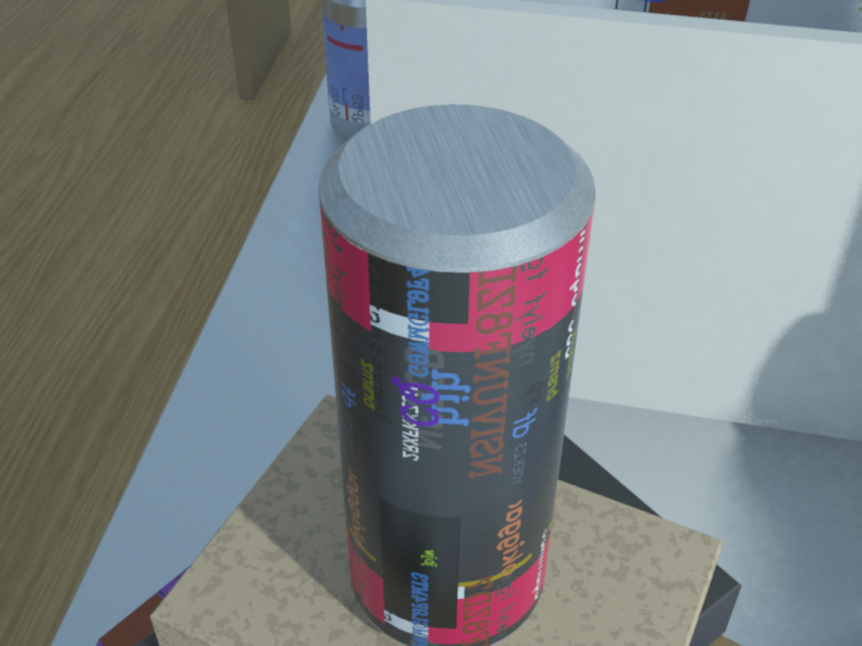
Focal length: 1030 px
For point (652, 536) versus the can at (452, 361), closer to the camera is the can at (452, 361).
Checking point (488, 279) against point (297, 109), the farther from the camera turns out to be point (297, 109).
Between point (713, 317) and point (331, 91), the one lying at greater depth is point (331, 91).
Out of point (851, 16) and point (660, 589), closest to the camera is point (660, 589).
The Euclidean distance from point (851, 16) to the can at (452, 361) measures 44.8 centimetres.
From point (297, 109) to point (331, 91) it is 173.0 centimetres.
